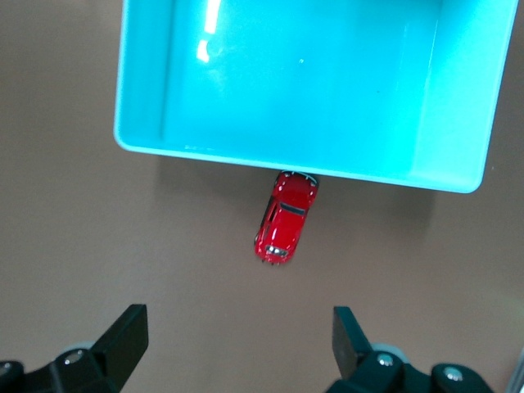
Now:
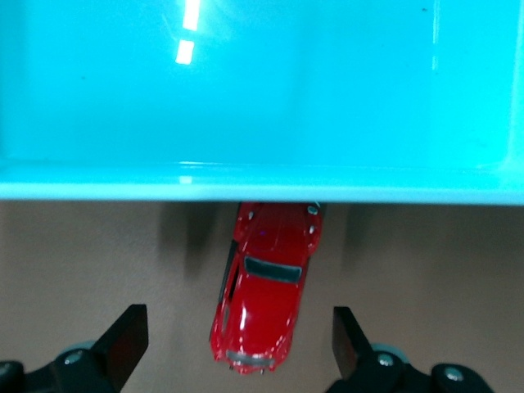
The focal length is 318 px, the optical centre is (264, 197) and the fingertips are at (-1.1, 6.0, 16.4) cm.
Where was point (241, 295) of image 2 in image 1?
[276, 219]
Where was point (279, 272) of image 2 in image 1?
[295, 210]
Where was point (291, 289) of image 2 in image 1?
[299, 218]
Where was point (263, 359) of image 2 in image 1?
[282, 251]
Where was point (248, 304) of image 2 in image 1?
[279, 223]
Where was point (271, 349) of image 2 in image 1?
[287, 247]
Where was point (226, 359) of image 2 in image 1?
[261, 252]
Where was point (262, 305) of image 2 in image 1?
[285, 225]
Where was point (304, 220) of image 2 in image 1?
[308, 188]
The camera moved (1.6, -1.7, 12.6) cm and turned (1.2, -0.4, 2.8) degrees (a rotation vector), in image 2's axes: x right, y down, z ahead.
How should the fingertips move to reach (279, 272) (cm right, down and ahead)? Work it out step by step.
Same point in image 1: (295, 210)
Lens distortion: small
With the camera's turn undone = (295, 210) rotated by (-1.2, 0.4, -2.8) degrees = (298, 215)
Shift in y = 215 - 272 = -57 px
Pixels from centre = 215 - 197 = 18 px
Depth = (focal length * move down - pixels from centre * move ahead) / shift = (318 * (-1.7) - 18 * 12.6) / (-57) = (-540.6 - 226.8) / (-57) = -767.4 / (-57) = 13.5 cm
Right of the camera = (x - centre x) * depth / focal length = (279 - 264) * 13.5 / 318 = 0.6 cm
Down from the camera = (y - centre y) * depth / focal length = (272 - 197) * 13.5 / 318 = 3.2 cm
Offset = (right, down, depth) - fingertips = (0.6, 3.2, 13.5) - (-1.1, 6.0, 16.4) = (1.7, -2.8, -2.9) cm
If I closed now, would that point be between the fingertips? no
